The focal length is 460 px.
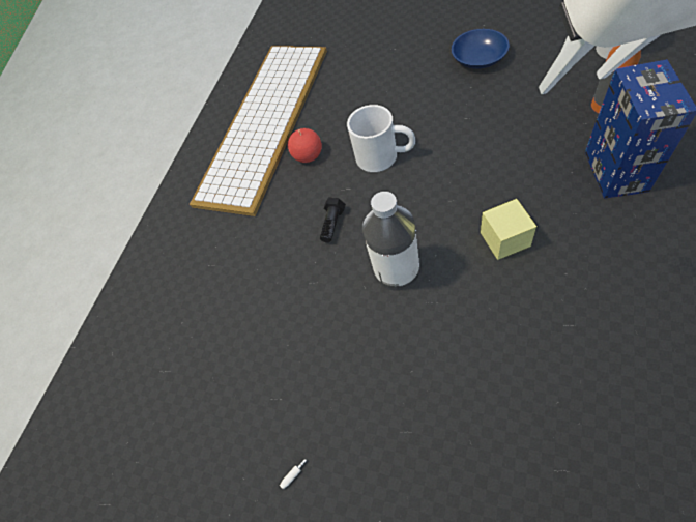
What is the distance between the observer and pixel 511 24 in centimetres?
93.6

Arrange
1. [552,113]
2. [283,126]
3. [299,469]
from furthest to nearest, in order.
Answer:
[283,126] > [552,113] > [299,469]

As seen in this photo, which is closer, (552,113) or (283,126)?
(552,113)

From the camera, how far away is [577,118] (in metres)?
0.788

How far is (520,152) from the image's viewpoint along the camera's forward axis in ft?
2.544

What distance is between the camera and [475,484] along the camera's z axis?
55.0 cm

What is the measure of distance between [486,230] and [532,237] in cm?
6.5

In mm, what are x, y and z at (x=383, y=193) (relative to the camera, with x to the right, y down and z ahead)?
(44, -83, 566)

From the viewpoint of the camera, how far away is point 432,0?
3.353 ft

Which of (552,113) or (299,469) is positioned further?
(552,113)

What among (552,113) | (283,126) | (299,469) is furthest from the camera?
(283,126)

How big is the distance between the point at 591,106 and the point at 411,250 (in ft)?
1.487

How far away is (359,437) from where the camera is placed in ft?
1.970

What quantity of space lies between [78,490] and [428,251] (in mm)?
597

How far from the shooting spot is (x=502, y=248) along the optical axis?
0.662 m

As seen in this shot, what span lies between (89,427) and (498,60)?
0.914m

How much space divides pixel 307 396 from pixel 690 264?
21.75 inches

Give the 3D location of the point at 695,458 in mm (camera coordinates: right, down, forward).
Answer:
(392, 222, 523)

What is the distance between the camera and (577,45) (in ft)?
1.017

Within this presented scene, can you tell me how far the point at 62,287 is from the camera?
77.95 inches

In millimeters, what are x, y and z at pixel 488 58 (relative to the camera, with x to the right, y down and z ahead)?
(271, -390, 894)

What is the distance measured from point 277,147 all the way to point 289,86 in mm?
161
